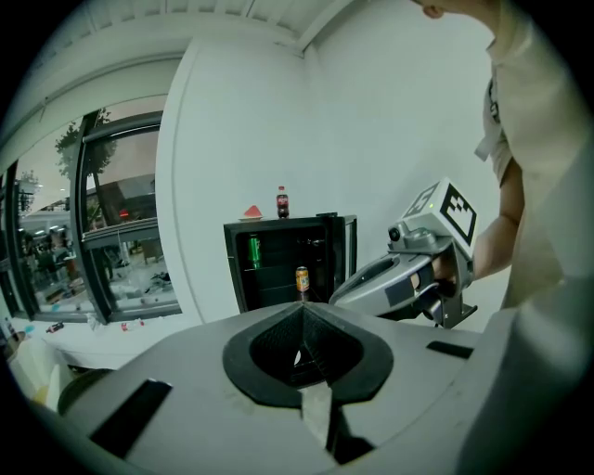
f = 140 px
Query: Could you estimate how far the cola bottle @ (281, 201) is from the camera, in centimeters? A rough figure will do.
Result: The cola bottle @ (281, 201) sits about 67 centimeters away.
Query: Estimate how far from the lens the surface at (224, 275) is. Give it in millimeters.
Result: About 700 millimeters.
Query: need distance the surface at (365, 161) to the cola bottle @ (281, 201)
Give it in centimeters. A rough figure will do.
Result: I get 51 centimeters.
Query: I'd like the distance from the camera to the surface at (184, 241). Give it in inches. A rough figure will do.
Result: Close to 24 inches.
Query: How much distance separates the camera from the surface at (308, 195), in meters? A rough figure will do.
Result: About 0.84 meters from the camera.
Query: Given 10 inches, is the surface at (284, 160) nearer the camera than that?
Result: No
